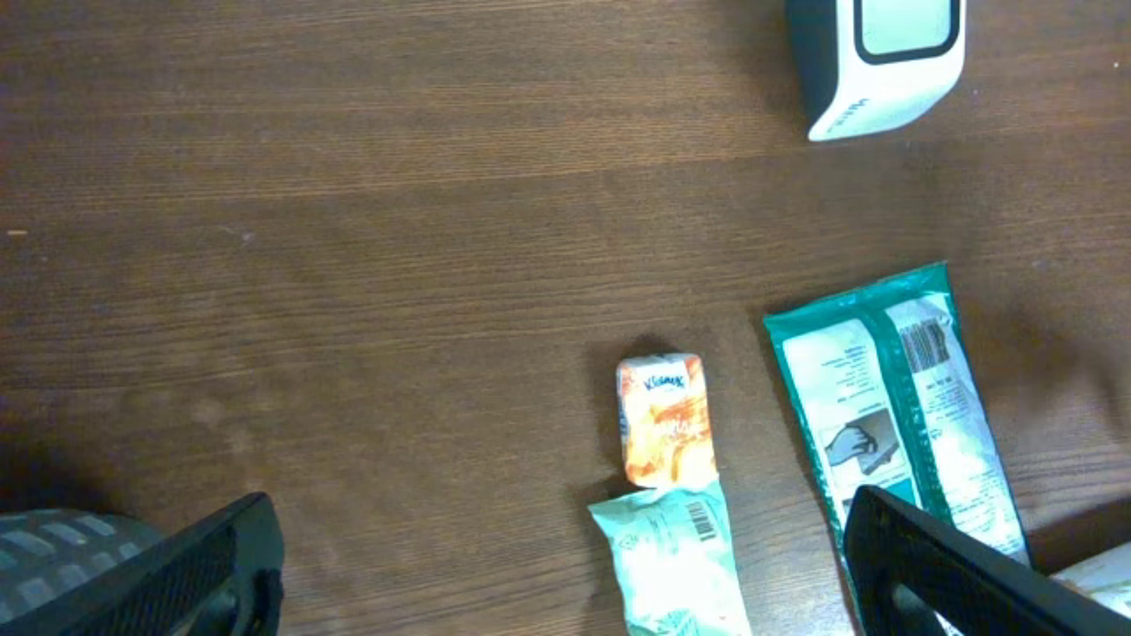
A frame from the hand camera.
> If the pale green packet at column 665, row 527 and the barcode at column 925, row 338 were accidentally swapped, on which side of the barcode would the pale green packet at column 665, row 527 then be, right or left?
Right.
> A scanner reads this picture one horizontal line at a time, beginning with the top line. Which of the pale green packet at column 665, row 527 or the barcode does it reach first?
The barcode.
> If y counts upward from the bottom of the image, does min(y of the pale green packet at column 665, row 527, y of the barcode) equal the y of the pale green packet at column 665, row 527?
Yes.
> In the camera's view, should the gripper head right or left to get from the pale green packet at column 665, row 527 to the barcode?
Right.
